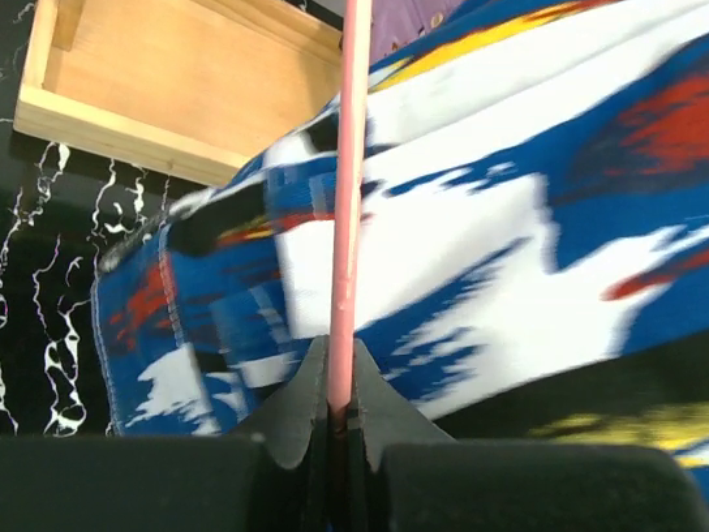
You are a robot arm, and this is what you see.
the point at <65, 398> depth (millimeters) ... 403
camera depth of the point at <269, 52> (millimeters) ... 632
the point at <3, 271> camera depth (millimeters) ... 402
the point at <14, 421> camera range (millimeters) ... 378
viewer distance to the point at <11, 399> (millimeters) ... 381
